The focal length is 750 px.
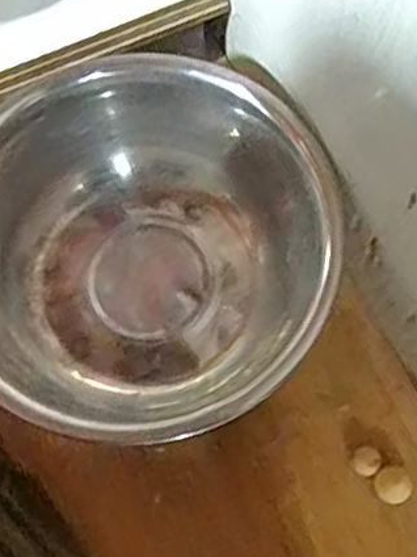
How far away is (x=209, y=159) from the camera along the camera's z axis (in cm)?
50.6

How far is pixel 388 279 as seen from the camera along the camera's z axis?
0.440 meters

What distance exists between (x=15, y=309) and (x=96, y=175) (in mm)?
105

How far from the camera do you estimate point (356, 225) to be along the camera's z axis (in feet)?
1.472

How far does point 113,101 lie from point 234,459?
0.240m

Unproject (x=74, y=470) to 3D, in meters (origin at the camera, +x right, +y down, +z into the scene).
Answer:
(-0.082, 0.117, 0.466)

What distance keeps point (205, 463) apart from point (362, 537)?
102mm

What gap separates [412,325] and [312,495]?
120 mm

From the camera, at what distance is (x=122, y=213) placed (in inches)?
20.63

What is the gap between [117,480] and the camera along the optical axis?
0.466m

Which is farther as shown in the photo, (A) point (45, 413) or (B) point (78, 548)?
(B) point (78, 548)

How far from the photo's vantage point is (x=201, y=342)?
1.625ft

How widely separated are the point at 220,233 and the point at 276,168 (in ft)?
0.209

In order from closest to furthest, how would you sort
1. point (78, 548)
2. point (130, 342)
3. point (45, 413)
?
point (45, 413) → point (78, 548) → point (130, 342)

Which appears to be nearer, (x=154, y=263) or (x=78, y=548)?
(x=78, y=548)

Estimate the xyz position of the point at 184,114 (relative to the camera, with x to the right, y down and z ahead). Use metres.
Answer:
(-0.016, -0.108, 0.492)

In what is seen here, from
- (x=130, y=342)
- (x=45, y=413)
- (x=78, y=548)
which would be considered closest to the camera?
(x=45, y=413)

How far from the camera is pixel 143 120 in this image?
496 millimetres

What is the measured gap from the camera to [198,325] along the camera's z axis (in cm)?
50.0

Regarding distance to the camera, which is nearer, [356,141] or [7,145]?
[356,141]

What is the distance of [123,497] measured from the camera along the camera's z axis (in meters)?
0.462

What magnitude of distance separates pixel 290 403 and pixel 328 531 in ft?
0.258

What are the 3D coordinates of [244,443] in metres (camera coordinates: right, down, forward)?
(0.022, 0.103, 0.476)
